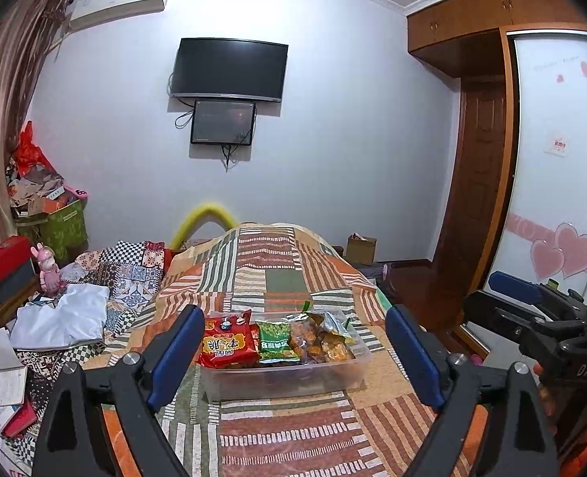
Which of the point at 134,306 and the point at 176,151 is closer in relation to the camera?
the point at 134,306

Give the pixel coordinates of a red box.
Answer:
[5, 253]

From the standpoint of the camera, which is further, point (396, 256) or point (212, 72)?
point (396, 256)

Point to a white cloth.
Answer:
(63, 318)

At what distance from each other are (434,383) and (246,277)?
0.62 m

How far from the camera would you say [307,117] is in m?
1.57

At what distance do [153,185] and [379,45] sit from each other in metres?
2.04

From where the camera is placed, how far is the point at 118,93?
114.0 cm

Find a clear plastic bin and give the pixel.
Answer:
(288,376)

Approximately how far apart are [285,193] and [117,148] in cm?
125.3

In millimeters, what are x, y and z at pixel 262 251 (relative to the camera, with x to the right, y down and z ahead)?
(-98, 41, 771)

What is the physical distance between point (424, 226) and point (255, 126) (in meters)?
1.79

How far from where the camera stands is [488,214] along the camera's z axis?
1.56 m

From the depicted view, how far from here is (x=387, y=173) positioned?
1882mm

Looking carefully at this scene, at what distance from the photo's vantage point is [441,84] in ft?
5.61

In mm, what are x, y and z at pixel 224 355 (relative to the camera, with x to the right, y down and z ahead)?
(-93, 157, 298)

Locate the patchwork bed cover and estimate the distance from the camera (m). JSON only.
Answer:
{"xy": [296, 442], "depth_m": 0.241}

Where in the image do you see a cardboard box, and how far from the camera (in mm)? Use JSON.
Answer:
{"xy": [360, 250], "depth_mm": 1684}

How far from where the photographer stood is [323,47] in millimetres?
1396

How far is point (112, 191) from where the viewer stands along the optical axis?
1362 millimetres

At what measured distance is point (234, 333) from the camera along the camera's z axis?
1.090 ft

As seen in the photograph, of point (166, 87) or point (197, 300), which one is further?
point (166, 87)

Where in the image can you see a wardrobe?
(557,141)
